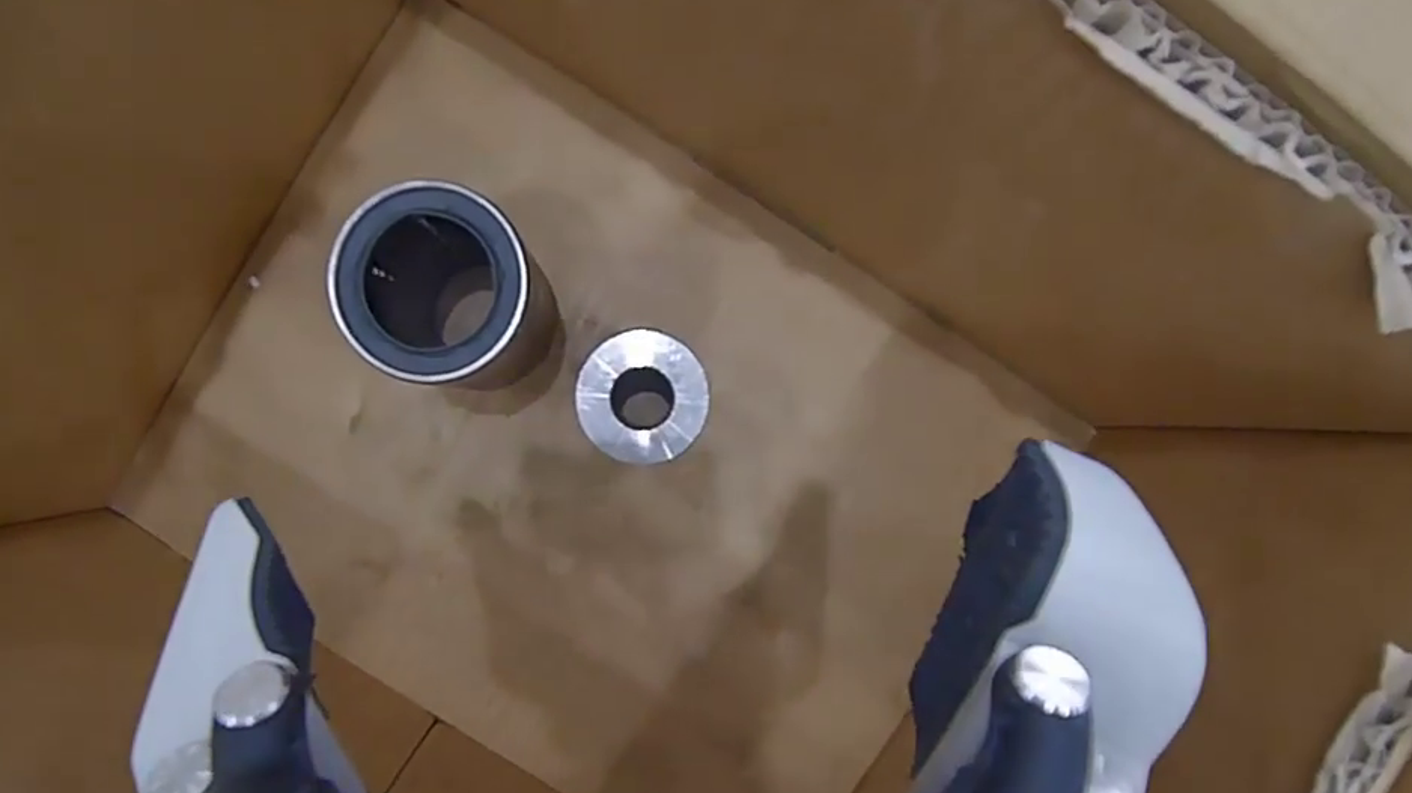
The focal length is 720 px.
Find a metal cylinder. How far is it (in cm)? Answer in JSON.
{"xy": [435, 291], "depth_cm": 22.9}
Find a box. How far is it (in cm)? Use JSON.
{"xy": [944, 197], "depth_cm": 17.2}
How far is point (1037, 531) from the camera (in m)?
0.084
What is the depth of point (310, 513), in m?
0.251
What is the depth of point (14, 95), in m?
0.141
